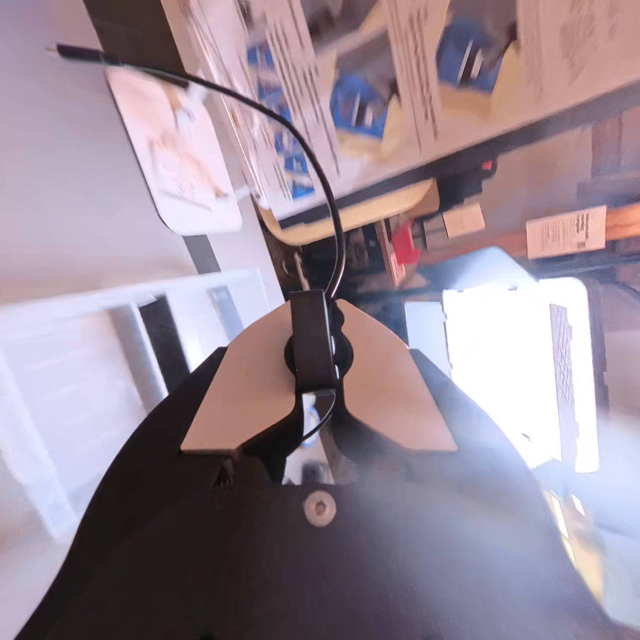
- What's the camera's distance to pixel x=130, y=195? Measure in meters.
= 0.367
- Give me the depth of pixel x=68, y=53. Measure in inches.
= 12.3
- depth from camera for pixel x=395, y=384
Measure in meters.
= 0.080
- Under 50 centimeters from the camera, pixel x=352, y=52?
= Yes.
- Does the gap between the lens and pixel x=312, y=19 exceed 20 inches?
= No.
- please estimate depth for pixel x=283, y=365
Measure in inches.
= 3.4
